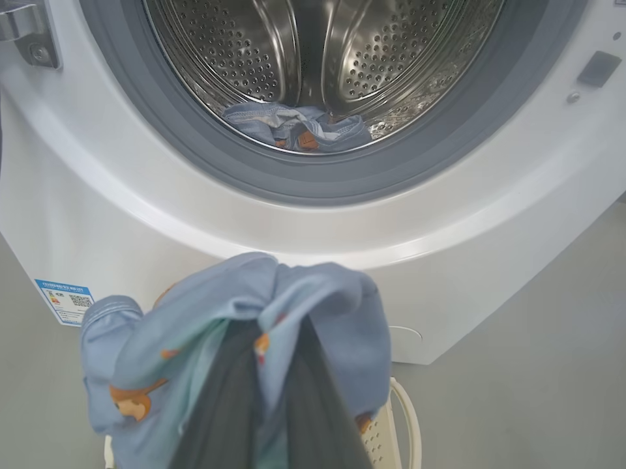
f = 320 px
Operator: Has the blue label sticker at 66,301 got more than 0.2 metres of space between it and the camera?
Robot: yes
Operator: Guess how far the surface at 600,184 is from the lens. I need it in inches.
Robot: 11.0 inches
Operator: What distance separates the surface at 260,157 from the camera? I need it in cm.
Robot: 29.5 centimetres
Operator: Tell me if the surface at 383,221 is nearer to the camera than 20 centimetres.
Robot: no
